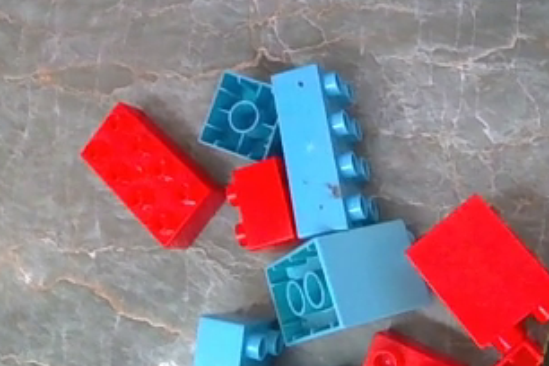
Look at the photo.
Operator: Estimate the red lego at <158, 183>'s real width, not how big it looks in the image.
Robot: 3.3 centimetres.
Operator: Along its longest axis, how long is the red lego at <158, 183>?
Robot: 6.5 centimetres.
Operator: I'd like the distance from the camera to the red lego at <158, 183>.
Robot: 30.1 centimetres.
